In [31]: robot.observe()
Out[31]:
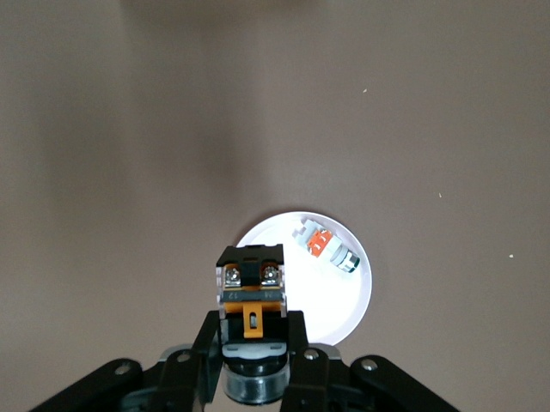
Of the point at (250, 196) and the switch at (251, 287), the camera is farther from the point at (250, 196).
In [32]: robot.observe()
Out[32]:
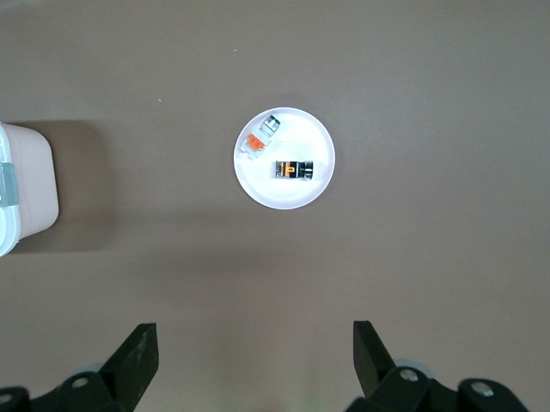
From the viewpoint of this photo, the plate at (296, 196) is 623 mm away.
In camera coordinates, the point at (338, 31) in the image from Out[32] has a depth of 585 mm.
